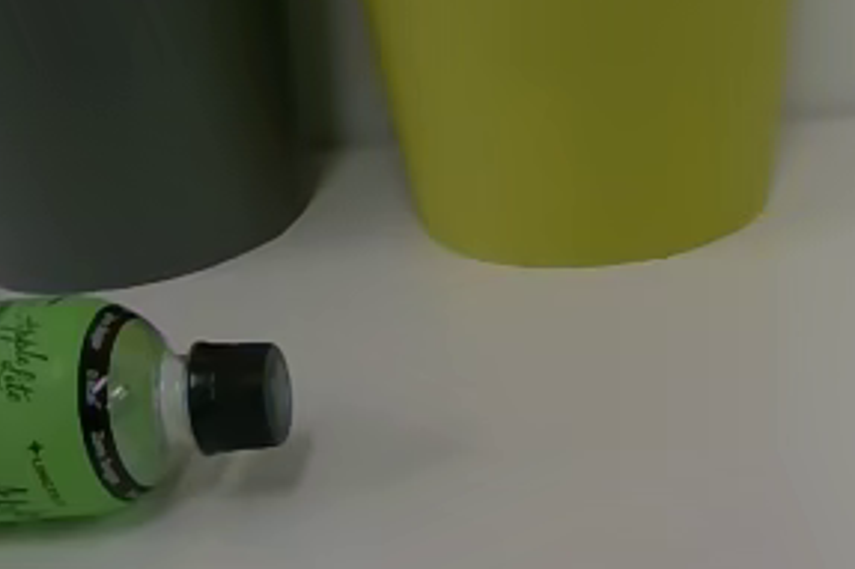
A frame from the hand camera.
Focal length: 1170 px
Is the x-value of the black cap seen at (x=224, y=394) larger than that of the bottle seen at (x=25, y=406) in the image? yes
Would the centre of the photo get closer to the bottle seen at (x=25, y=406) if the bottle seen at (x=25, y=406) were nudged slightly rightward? yes
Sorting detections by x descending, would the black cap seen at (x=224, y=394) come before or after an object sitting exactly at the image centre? after
